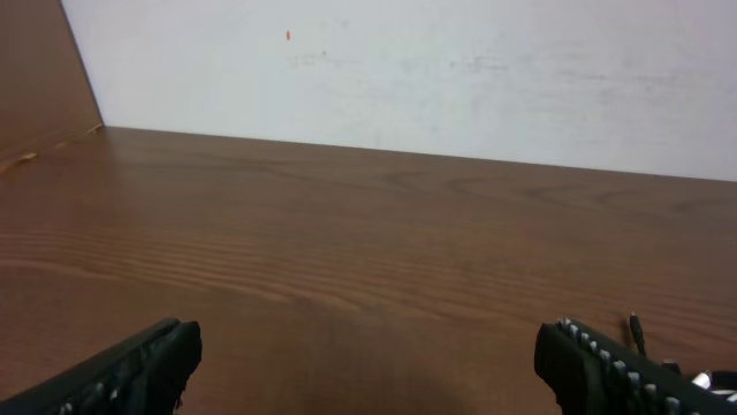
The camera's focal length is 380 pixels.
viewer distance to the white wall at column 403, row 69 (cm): 55.4
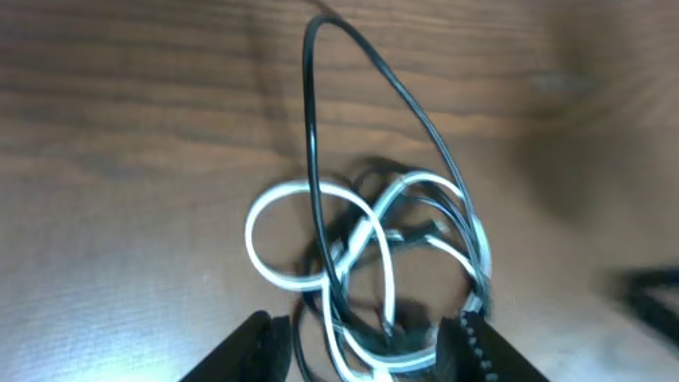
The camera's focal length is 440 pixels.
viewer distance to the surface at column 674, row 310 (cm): 18.9
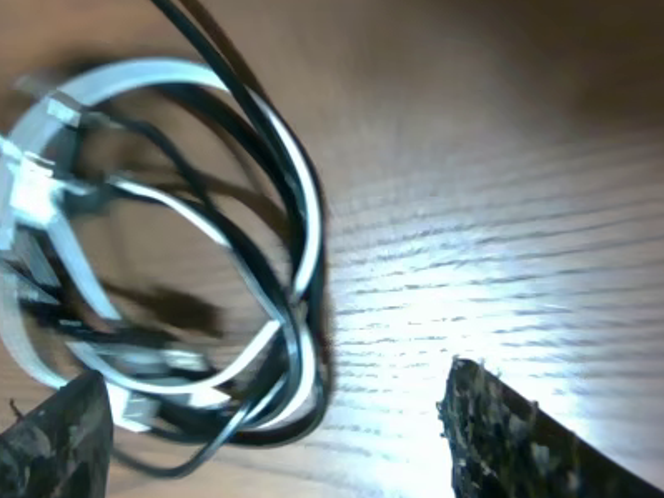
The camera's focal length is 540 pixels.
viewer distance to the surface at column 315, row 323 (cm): 18.5
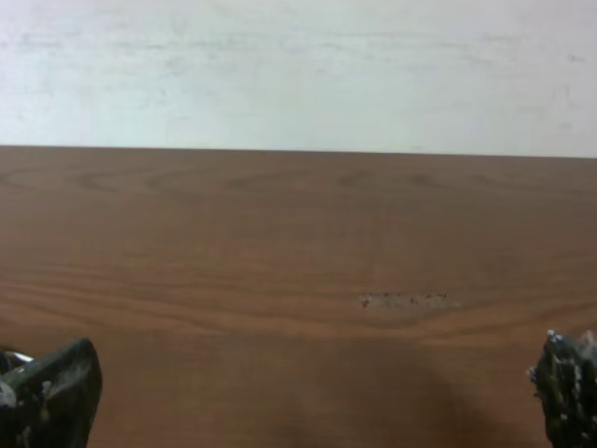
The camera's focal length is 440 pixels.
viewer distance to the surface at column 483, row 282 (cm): 37.0
